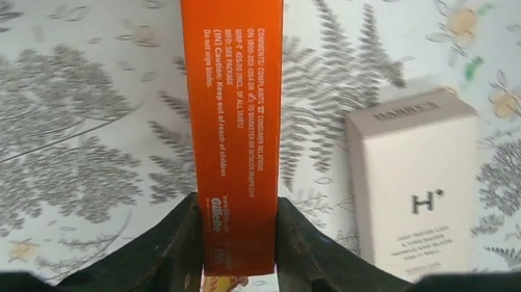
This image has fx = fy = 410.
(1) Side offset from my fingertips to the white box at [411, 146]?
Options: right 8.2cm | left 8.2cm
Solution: right 8.2cm
